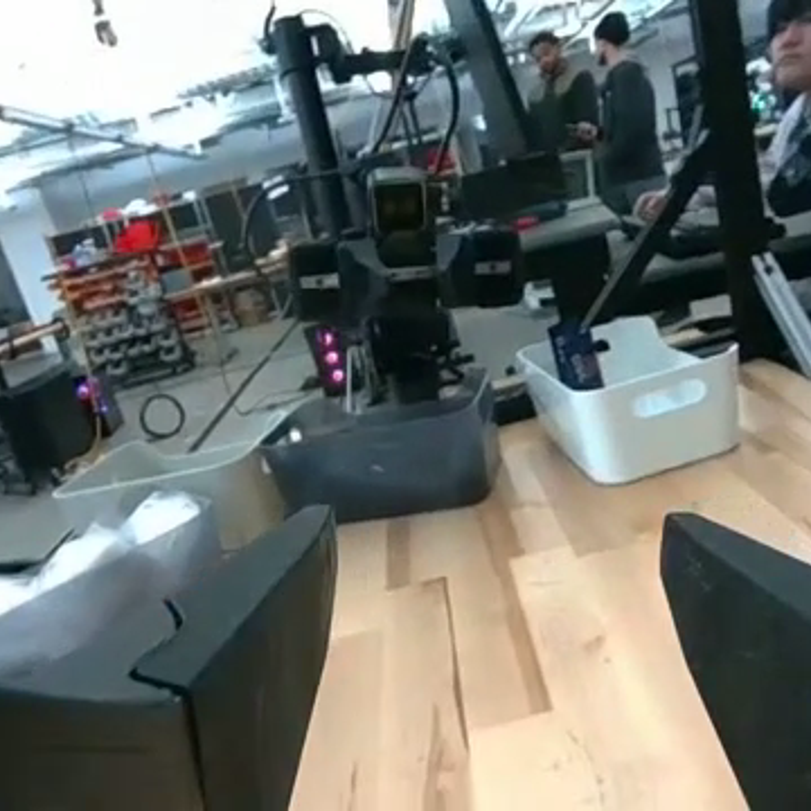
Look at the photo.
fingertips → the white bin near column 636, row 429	36.5 centimetres
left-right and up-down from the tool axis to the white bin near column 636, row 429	right by 11.5 centimetres, down by 11.0 centimetres
